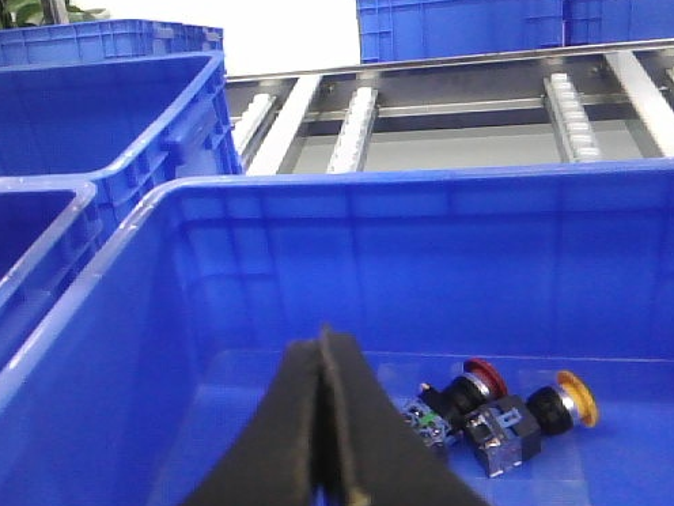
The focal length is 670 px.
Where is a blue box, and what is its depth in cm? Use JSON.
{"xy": [517, 12], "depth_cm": 139.7}
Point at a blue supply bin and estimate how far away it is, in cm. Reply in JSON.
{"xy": [604, 271], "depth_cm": 46.2}
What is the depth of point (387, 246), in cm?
48.1
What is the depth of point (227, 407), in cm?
50.9
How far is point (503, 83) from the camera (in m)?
1.083
